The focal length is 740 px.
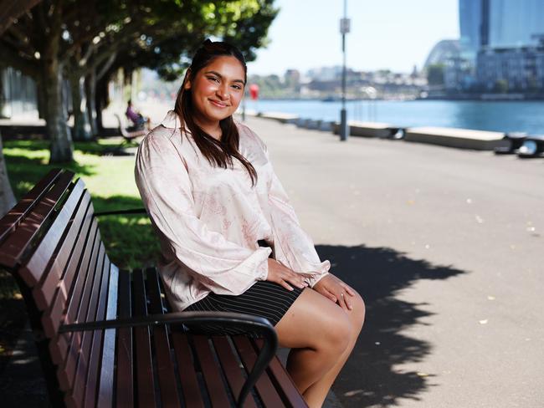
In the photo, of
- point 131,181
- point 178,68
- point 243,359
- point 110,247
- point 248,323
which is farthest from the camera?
point 178,68

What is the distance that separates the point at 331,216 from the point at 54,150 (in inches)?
354

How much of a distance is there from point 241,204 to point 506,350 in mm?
2274

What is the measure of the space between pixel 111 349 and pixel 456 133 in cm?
1965

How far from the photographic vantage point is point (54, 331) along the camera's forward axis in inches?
85.3

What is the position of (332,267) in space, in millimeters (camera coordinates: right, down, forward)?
(554, 585, 6746)

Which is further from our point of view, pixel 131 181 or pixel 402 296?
pixel 131 181

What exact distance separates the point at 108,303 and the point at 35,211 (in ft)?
2.69

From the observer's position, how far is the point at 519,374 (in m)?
4.15

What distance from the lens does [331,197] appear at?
11422 millimetres

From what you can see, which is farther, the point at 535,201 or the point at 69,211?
the point at 535,201

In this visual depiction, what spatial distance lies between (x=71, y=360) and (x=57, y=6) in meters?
15.2

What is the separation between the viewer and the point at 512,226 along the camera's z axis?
340 inches

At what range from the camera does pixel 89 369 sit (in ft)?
8.26

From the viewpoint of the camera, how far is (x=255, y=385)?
2.74 metres

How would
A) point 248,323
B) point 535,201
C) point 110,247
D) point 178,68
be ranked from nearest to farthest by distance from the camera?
point 248,323 → point 110,247 → point 535,201 → point 178,68

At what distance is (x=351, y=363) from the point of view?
4.42m

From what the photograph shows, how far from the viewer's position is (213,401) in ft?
8.40

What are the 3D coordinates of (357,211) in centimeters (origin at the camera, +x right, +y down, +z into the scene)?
(117, 10, 1009)

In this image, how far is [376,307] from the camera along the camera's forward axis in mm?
5520

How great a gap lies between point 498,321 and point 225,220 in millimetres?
2760

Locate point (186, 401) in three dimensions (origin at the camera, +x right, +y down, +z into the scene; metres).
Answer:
(-0.30, 0.69, 2.58)

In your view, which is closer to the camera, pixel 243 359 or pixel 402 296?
pixel 243 359
